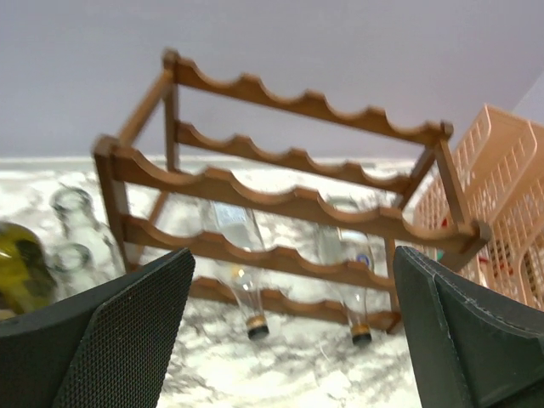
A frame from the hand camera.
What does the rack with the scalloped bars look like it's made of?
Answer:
It appears to be made of brown wood.
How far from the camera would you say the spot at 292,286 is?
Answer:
roughly 61.4 cm
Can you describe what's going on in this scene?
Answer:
A brown wooden rack with wavy bars stands in the middle of a white and grey surface, with clear bottles lying behind or within it. More glassy items and a dark green and yellowish object are on the left, and a tan slotted container is on the right. Two dark gripper fingers reach in from the bottom of the view.
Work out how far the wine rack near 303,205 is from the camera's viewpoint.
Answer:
roughly 39.9 cm
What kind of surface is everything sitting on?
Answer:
A white, grey-veined marble-look surface
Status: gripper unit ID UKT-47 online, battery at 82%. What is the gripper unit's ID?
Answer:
UKT-47
